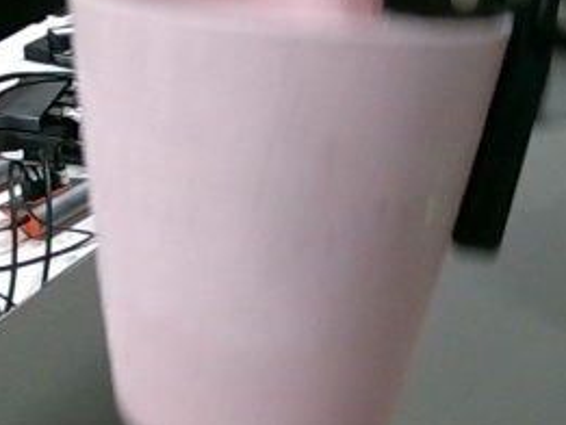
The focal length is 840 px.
Input: What distance separates the surface at (107, 107) from the camera?
Output: Approximately 0.140 meters.
Input: Check whether the surface at (94, 204) lies at a greater depth than the surface at (87, 280).
Output: No.
Input: Let me know the depth of the surface at (224, 332).
Output: Approximately 0.148 meters.
Input: Who's farther from the camera here, the surface at (504, 350) or the surface at (293, 365)?
Output: The surface at (504, 350).
Input: For the log: distance between the surface at (293, 365) and the surface at (107, 102)?
Output: Approximately 0.056 meters.
Input: Estimate the distance between the camera and the surface at (107, 102).
Output: Approximately 0.139 meters.
